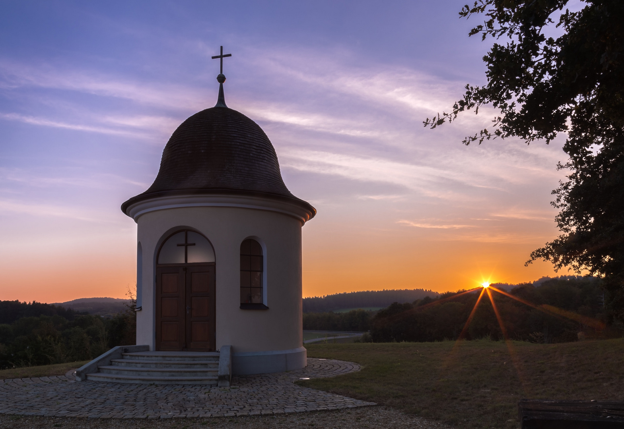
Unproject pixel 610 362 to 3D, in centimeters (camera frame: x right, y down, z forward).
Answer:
(643, 319, 1079)

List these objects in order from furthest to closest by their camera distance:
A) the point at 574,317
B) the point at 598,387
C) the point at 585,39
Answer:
1. the point at 574,317
2. the point at 598,387
3. the point at 585,39

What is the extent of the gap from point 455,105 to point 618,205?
875 cm

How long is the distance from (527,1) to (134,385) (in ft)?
30.6

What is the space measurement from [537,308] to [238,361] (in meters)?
37.9

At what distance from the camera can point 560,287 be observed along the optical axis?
143 ft

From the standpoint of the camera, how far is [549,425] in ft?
12.3

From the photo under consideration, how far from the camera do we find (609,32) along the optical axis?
17.5ft

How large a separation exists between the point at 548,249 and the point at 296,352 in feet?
26.5

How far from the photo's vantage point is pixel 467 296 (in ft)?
165

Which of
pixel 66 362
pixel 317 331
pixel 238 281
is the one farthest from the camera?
pixel 317 331

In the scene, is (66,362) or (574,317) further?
(574,317)

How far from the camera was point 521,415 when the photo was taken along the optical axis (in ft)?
13.1

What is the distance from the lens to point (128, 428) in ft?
21.6

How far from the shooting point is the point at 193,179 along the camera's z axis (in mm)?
12180

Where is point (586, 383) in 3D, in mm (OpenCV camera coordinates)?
(5252, 3236, 9602)

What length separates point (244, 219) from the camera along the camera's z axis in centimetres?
1203

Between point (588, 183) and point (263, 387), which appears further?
point (588, 183)

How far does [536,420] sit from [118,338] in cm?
2079

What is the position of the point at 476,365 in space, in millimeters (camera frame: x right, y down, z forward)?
(3998, 3665, 12164)

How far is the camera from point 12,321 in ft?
161

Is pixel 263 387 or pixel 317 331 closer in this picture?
pixel 263 387

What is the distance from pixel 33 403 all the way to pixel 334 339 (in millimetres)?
19027
